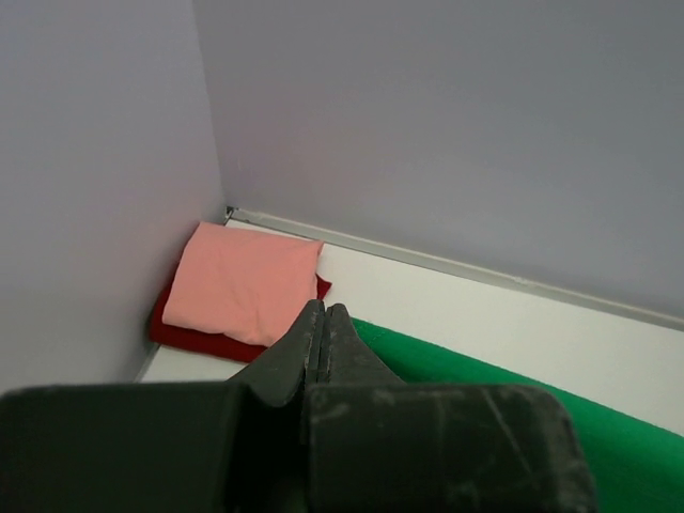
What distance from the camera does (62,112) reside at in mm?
396

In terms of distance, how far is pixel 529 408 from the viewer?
33 millimetres

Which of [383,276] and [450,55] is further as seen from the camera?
[383,276]

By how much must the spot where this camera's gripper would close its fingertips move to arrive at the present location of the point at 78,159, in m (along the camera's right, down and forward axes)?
(-0.272, -0.123, 0.282)

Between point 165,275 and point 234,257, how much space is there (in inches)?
4.58

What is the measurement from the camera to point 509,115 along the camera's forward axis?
0.595m

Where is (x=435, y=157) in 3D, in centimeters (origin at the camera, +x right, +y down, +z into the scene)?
(14.7, -17.0, 67.7)

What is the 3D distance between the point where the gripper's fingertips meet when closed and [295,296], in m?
0.534

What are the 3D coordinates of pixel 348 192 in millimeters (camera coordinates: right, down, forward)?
(7, -129, 778)

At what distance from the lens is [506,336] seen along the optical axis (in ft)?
2.462

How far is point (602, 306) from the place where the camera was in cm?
82.3

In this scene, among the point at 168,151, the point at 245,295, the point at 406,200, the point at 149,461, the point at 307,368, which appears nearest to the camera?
the point at 149,461

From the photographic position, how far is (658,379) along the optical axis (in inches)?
28.84

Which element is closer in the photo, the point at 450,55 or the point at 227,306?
the point at 450,55

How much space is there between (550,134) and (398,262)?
0.353 metres

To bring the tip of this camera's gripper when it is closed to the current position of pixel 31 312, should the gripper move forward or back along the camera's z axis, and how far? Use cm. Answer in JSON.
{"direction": "forward", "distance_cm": 27.3}

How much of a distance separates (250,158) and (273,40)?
0.756ft

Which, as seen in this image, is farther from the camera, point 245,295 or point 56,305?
point 245,295

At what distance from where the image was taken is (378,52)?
1.865ft

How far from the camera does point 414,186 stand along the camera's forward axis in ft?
2.397

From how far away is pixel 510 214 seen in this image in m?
0.730

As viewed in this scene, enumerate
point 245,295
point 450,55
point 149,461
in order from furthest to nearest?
1. point 245,295
2. point 450,55
3. point 149,461

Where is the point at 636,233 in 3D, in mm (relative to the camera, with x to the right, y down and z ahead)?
(492, -49, 698)

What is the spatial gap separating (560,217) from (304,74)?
48.3cm

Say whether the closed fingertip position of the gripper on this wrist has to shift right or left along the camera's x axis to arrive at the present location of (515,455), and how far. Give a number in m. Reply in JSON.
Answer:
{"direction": "right", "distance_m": 0.018}

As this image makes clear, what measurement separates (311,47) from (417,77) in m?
0.154

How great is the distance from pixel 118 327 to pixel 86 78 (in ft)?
1.092
